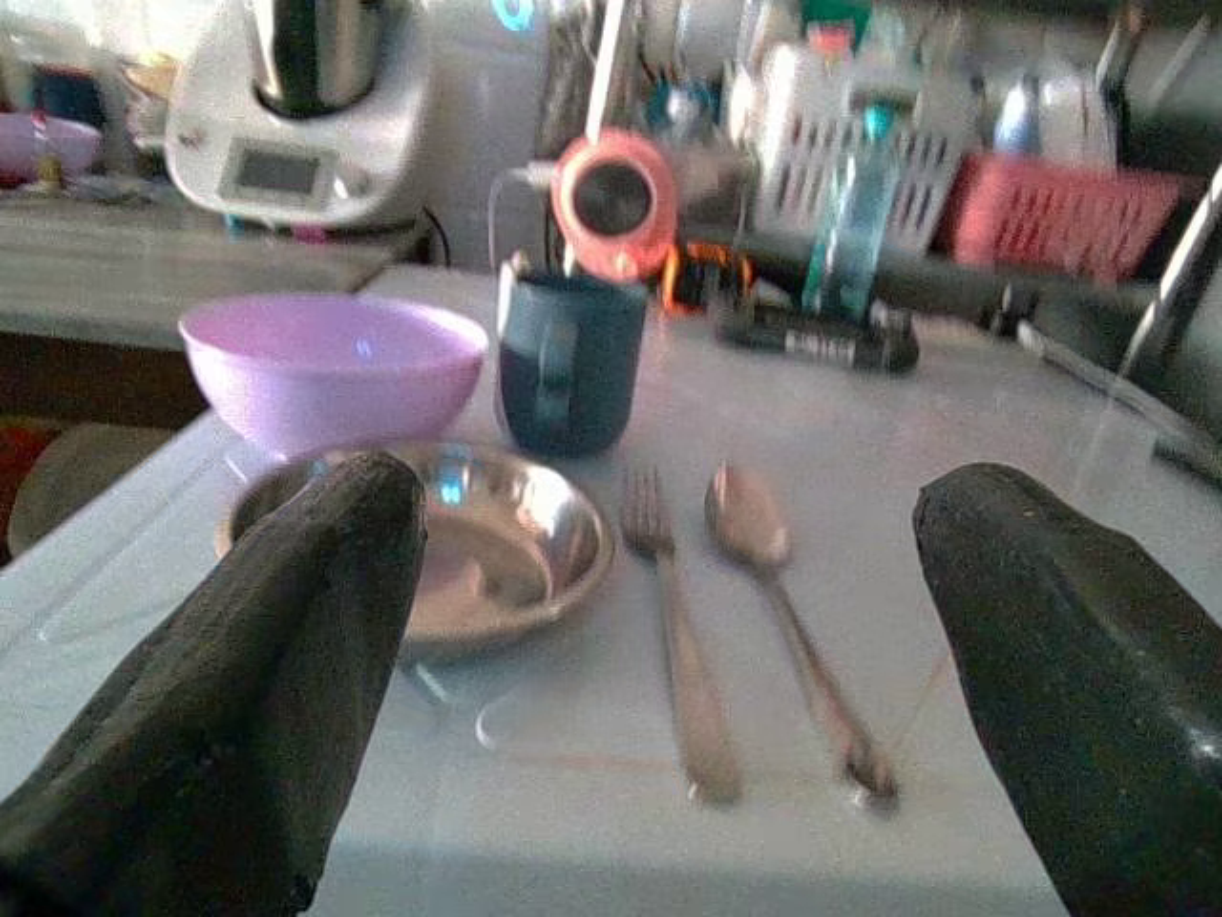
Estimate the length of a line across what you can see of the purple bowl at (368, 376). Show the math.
Actual size ≈ 12.4 cm
Edges: (195, 376), (478, 376)
Apparent size = 478 - 195 = 283 px
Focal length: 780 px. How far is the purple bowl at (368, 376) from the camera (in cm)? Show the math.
Distance from the camera = focal length · actual size / apparent size = 780 · 12.4 / 283 = 34.2 cm
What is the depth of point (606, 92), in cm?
81.7
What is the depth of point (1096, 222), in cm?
88.2
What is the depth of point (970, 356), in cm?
81.7
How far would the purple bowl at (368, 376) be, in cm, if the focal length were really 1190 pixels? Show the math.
Distance from the camera = focal length · actual size / apparent size = 1190 · 12.4 / 283 = 52.1 cm
